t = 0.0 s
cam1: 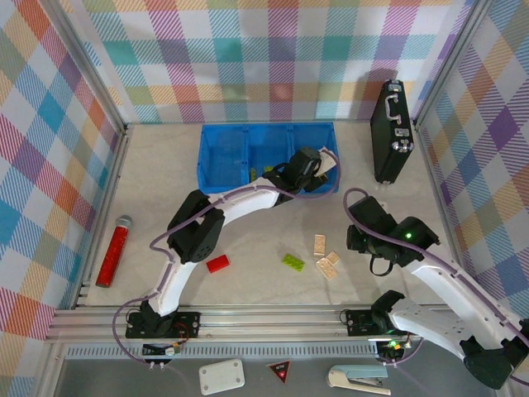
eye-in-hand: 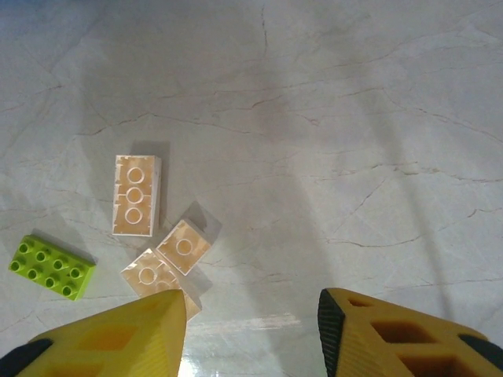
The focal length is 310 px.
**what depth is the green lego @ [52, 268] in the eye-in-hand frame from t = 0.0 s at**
25.4 cm

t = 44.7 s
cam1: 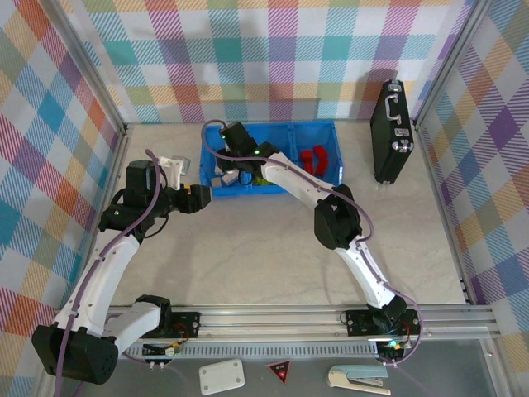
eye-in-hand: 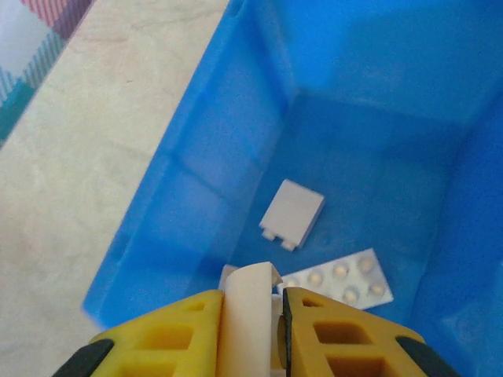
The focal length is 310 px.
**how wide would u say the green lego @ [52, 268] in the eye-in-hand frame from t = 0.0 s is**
3.3 cm

